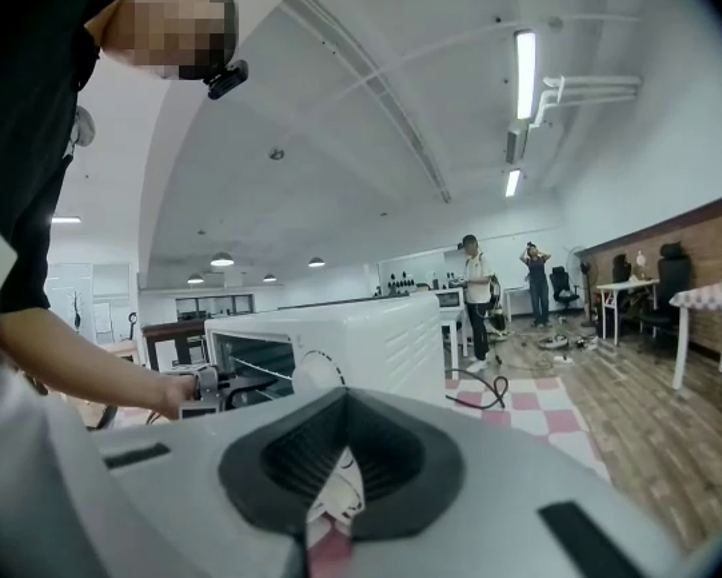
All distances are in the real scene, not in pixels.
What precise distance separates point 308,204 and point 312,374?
5.374 metres

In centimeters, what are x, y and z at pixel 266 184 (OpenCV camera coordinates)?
(-194.5, -217.2, 366.4)

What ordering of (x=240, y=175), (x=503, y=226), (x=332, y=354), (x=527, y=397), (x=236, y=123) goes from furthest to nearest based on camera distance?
(x=503, y=226)
(x=240, y=175)
(x=236, y=123)
(x=527, y=397)
(x=332, y=354)

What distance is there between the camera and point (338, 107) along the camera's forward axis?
217.6 centimetres

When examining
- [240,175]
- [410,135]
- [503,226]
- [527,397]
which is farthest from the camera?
[503,226]

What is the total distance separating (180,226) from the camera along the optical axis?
13.486 feet

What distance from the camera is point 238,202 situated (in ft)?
13.138

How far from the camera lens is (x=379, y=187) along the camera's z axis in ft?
14.650

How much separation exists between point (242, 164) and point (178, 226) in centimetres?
302.3

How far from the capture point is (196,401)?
0.193m

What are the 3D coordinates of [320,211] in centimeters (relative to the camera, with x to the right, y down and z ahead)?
(-109.8, -215.0, 531.0)

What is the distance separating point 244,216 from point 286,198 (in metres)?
1.393

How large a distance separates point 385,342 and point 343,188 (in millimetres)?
4832

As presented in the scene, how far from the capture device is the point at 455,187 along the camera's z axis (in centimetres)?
451.4

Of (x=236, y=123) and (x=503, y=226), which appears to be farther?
(x=503, y=226)

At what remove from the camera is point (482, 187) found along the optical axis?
449.0cm

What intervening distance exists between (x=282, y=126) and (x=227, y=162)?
1228mm

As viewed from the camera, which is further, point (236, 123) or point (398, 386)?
point (236, 123)

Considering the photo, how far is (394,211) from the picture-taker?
5754 millimetres

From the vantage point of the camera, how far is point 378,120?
8.199 ft

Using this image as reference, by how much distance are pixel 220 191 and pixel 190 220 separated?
1616 millimetres

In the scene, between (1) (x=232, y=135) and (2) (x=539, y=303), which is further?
(2) (x=539, y=303)

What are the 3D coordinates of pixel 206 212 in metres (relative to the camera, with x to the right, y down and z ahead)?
(-3.765, -1.885, 4.000)
